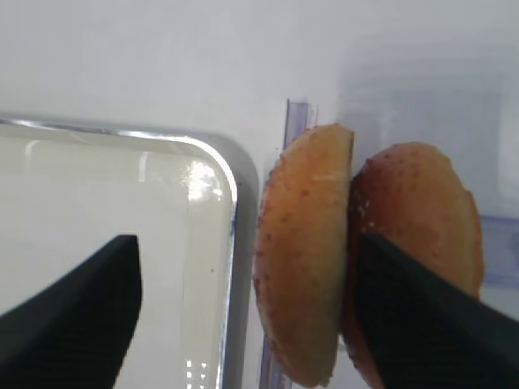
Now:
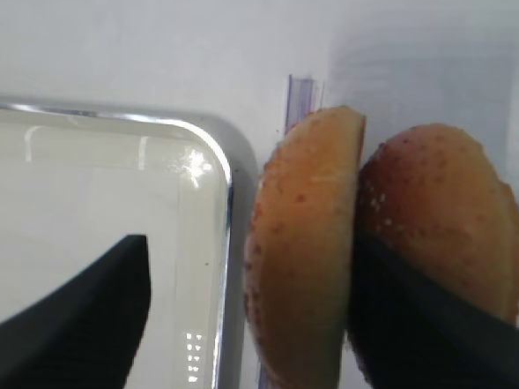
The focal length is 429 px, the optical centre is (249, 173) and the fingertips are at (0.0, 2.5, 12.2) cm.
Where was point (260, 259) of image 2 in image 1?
[271, 245]
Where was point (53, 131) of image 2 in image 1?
[54, 145]
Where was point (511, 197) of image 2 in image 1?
[472, 202]
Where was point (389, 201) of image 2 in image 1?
[373, 207]
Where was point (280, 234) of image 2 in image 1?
[288, 222]
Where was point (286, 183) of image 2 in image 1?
[292, 181]
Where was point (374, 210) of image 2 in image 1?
[361, 214]
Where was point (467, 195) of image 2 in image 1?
[435, 199]
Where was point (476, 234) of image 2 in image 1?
[442, 231]
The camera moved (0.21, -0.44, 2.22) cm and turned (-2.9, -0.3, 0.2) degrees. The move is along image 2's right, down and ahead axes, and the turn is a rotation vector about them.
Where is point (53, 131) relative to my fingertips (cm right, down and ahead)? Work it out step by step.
In image 1: (54, 145)
Lens distortion: small
Corrected for the turn = (54, 145) rotated by (2.9, 0.3, -0.2) degrees = (56, 124)
Shift in y = 124 - 131 = -7 px, too small to triangulate
Estimated depth ~ 21.6 cm
Right of the camera = (x - centre x) * depth / focal length = (53 - 249) * 21.6 / 429 = -9.9 cm
Down from the camera = (y - centre y) * depth / focal length = (131 - 173) * 21.6 / 429 = -2.1 cm
Offset = (right, down, depth) - fingertips = (-9.9, -2.1, 21.6) - (0.0, 2.5, 12.2) = (-9.9, -4.6, 9.4) cm
Between the fingers? no
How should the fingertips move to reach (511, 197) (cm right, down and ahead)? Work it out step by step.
In image 1: (472, 202)
Lens distortion: small
Corrected for the turn = (472, 202) rotated by (2.9, 0.3, -0.2) degrees = (474, 180)
Shift in x = 474 - 511 = -37 px
Pixels from centre = 474 - 249 = 225 px
Depth = (focal length * move right - pixels from centre * move ahead) / shift = (429 * 0.21 - 225 * 2.22) / (-37) = (90.09 - 499.5) / (-37) = -409.41 / (-37) = 11.1 cm
Right of the camera = (x - centre x) * depth / focal length = (511 - 249) * 11.1 / 429 = 6.8 cm
Down from the camera = (y - centre y) * depth / focal length = (197 - 173) * 11.1 / 429 = 0.6 cm
Offset = (right, down, depth) - fingertips = (6.8, 0.6, 11.1) - (0.0, 2.5, 12.2) = (6.8, -1.9, -1.1) cm
Between the fingers? no
